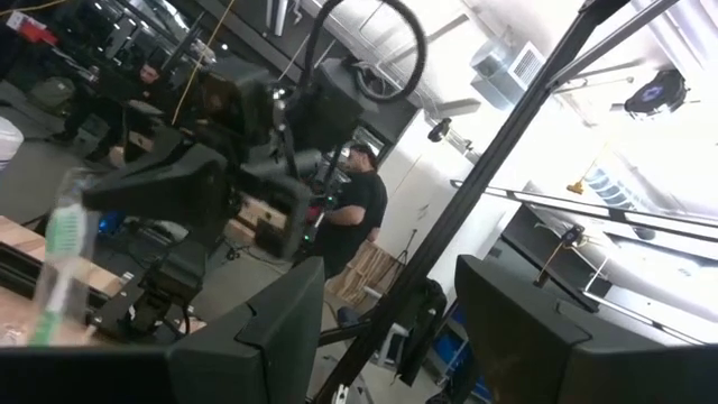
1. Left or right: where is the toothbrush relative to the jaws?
Left
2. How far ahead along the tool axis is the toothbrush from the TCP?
91 mm
